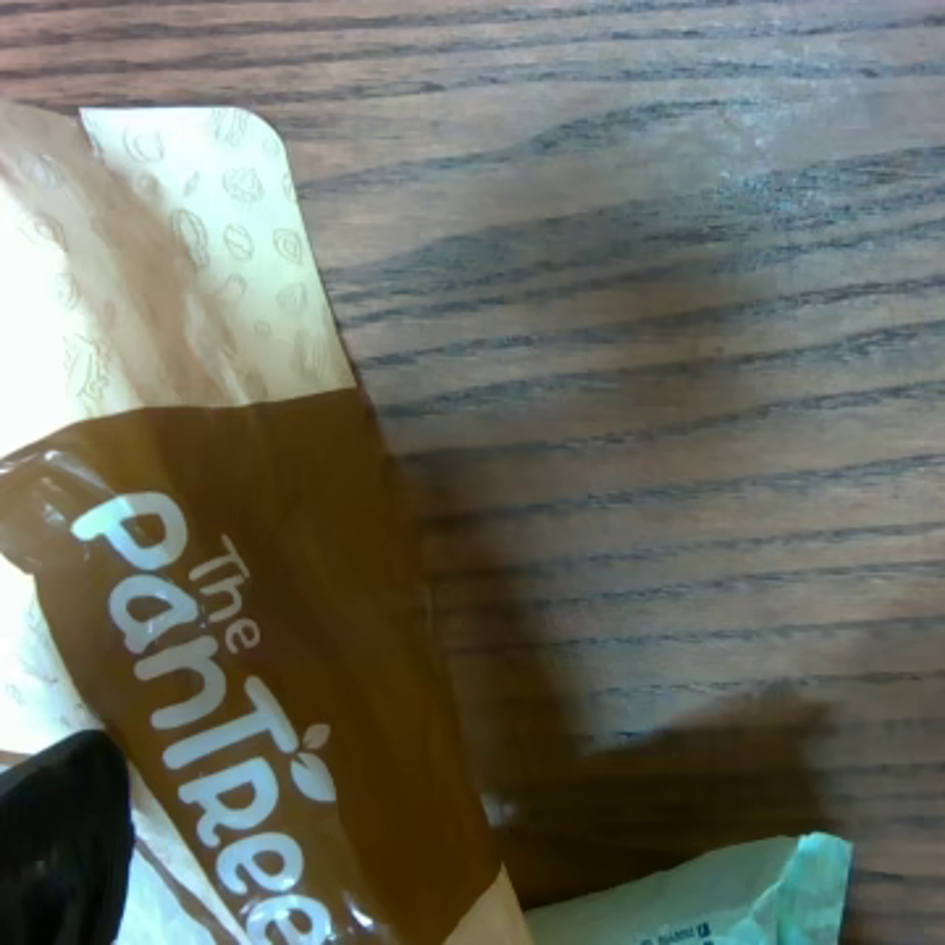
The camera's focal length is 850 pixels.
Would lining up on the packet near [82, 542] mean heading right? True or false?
False.

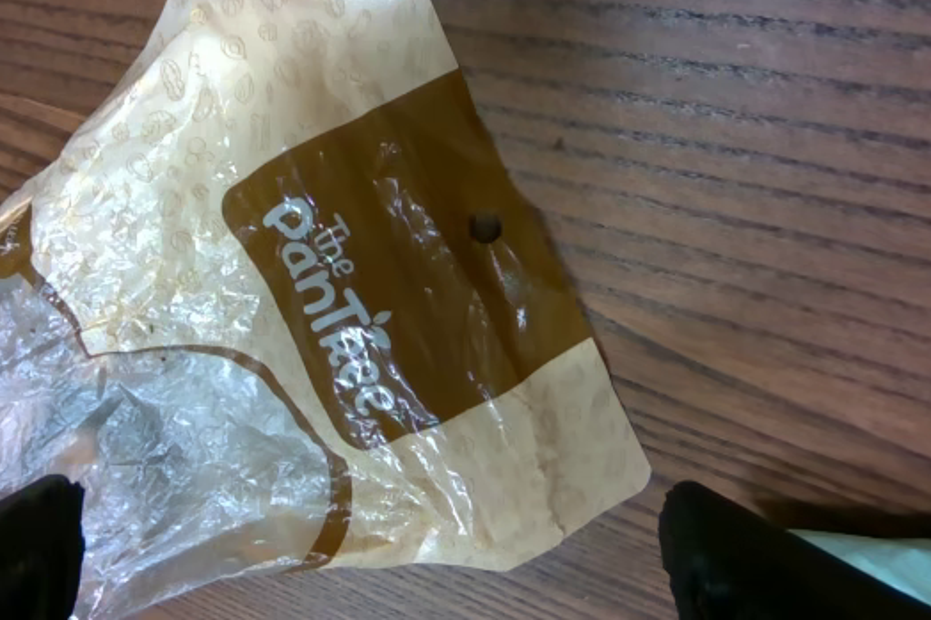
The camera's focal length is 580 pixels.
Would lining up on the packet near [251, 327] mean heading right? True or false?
False.

